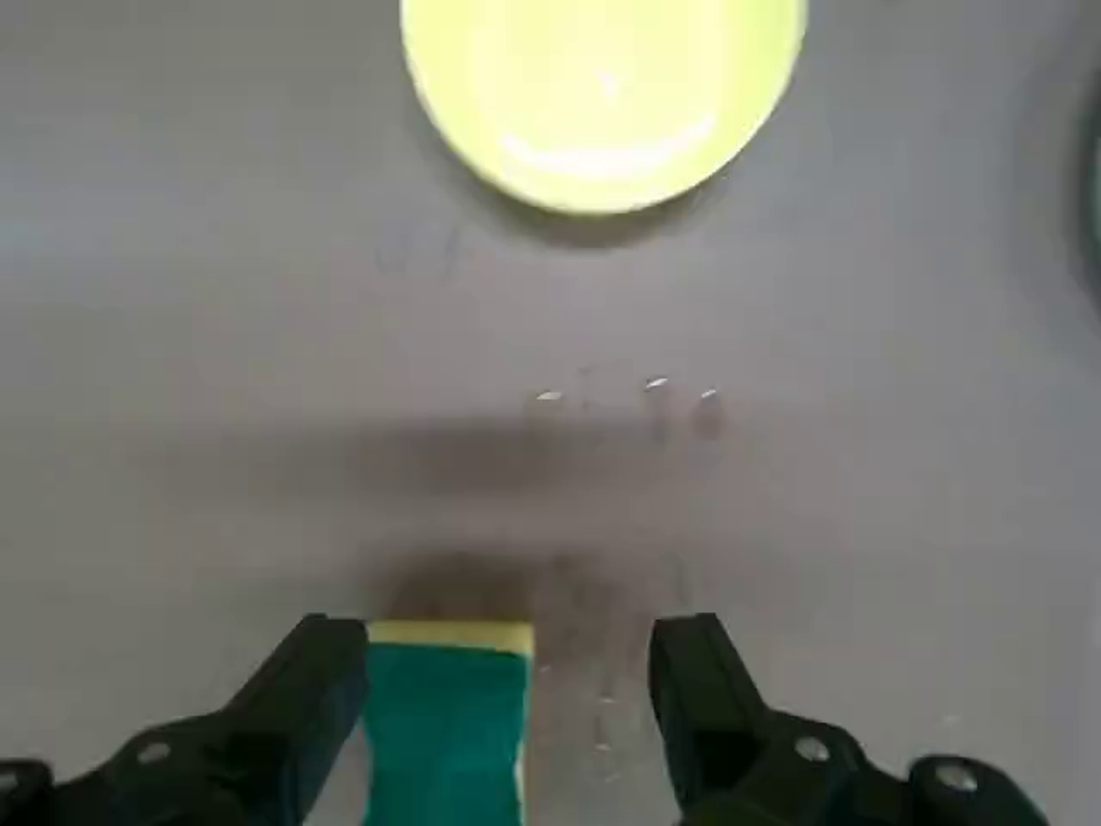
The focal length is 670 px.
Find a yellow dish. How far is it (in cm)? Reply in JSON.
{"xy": [604, 88], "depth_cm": 23.6}
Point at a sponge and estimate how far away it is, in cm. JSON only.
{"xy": [446, 740], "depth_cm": 25.3}
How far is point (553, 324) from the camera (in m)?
0.256
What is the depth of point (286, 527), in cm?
27.1
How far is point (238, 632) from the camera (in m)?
0.278
